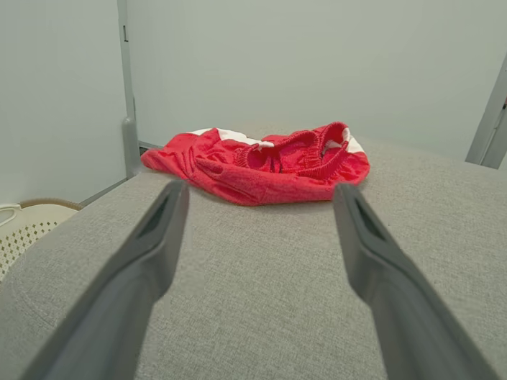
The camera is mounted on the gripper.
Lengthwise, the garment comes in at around 256 millimeters.
